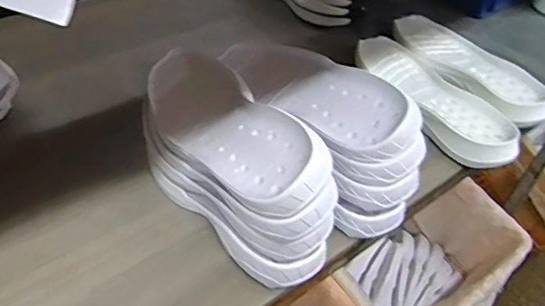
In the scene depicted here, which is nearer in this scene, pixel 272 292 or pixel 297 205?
pixel 297 205

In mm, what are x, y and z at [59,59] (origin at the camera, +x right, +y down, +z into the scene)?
(-315, -138, 743)

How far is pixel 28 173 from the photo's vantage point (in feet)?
1.868

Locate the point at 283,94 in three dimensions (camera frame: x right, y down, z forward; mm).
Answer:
(13, -71, 601)

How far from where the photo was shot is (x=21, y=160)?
0.584m

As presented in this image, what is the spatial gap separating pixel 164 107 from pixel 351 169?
0.223m

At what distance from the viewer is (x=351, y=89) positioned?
0.557 m

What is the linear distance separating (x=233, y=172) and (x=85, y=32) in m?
0.468

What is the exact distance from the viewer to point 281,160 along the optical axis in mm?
459

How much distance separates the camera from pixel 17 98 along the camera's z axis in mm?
642

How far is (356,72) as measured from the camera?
1.855 ft

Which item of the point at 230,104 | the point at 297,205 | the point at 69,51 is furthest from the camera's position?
the point at 69,51

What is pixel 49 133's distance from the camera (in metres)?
0.620

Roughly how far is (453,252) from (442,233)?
5.7cm

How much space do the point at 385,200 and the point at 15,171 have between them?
16.28 inches

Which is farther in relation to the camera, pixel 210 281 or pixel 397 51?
pixel 397 51

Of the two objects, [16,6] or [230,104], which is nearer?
[16,6]

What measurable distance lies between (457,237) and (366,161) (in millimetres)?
929

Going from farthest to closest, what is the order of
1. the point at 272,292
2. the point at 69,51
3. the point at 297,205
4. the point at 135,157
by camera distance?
1. the point at 69,51
2. the point at 135,157
3. the point at 272,292
4. the point at 297,205

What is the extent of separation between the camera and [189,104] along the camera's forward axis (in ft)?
1.849

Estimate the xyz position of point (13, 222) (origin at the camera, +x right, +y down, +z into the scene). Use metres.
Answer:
(-0.270, 0.072, 0.523)

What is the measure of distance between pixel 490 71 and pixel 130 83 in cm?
54.7

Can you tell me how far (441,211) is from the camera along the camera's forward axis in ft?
4.340
